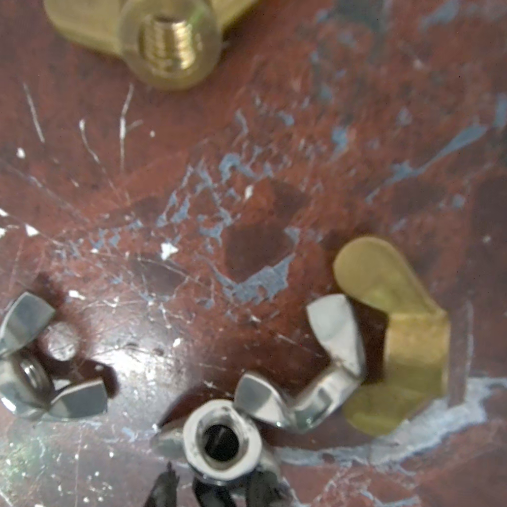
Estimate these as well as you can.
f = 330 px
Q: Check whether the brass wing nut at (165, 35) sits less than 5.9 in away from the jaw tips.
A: yes
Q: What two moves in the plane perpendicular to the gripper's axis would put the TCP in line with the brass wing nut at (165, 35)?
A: left: 0.2 in and up: 3.9 in
